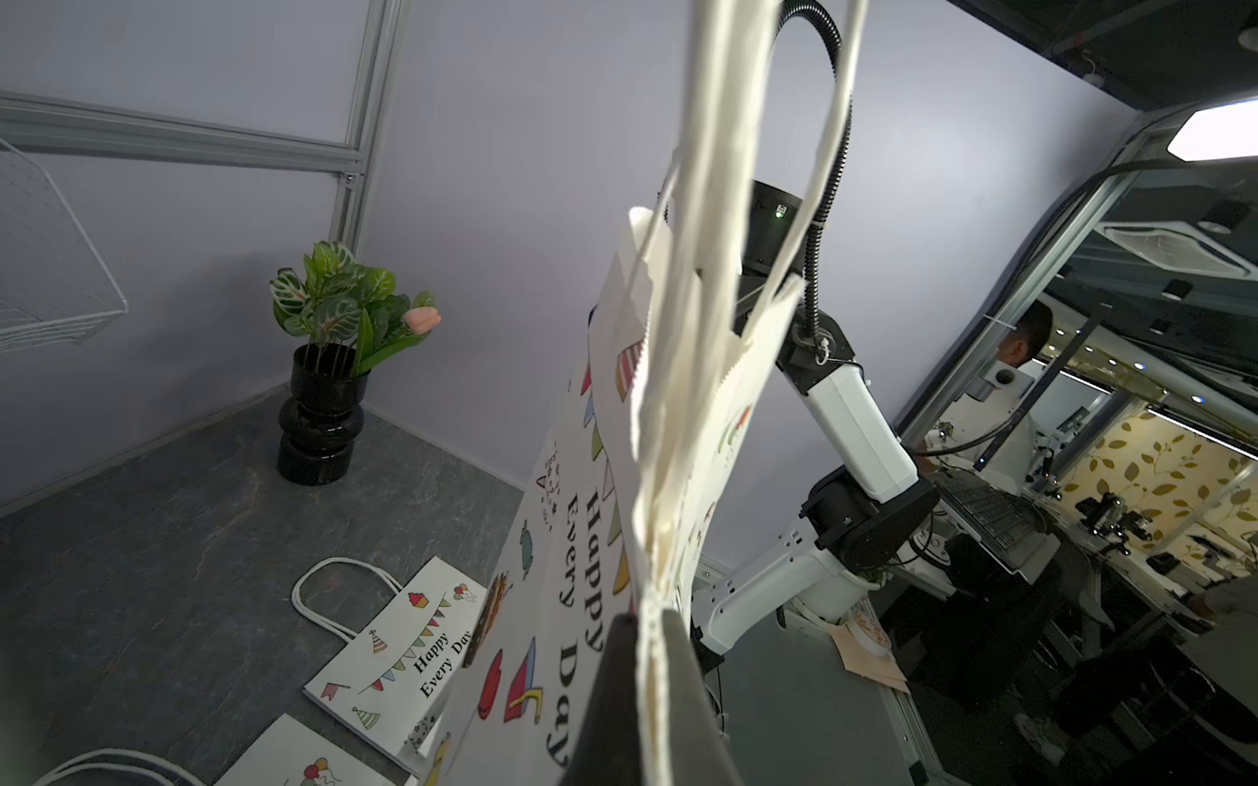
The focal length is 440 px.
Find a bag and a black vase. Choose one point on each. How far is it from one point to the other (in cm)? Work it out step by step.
Bag: pixel (382, 683), depth ≈ 49.0 cm
Black vase: pixel (320, 416), depth ≈ 61.3 cm
Gap in the image plane ≈ 31.3 cm
Depth gap = 61.3 − 49.0 = 12.3 cm
Total distance = √(gap in the image plane² + depth gap²) = √(31.3² + 12.3²) = 33.6 cm
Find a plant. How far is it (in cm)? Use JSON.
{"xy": [343, 306], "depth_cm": 58.7}
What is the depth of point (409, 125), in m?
0.70
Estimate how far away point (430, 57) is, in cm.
67.1
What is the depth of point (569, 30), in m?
0.64
